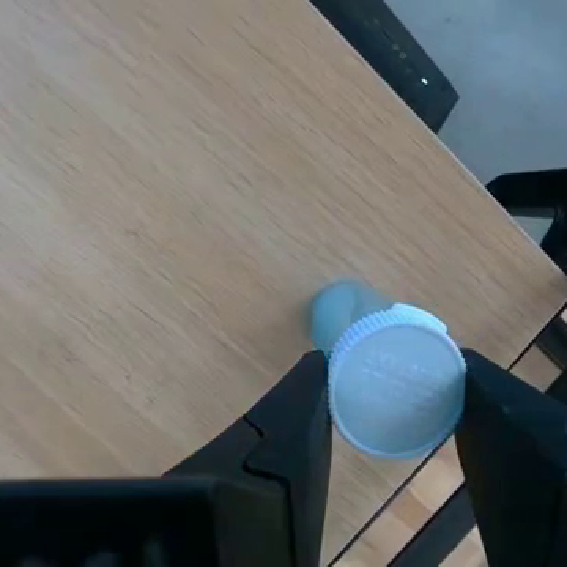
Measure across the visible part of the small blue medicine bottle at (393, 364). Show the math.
Real size ≈ 2.4 cm
Opposite edges: (327, 382), (458, 348)
Size in the image = √((458 − 327)² + (382 − 348)²) = 135 px
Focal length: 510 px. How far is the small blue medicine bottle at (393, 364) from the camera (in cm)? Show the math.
Distance from the camera = focal length × real size ÷ size in the image = 510 × 2.4 ÷ 135 = 9.1 cm
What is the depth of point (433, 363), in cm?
9.0
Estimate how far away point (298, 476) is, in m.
0.066
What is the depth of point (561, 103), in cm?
117.8
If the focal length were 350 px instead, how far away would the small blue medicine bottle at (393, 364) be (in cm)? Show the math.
Distance from the camera = focal length × real size ÷ size in the image = 350 × 2.4 ÷ 135 = 6.2 cm
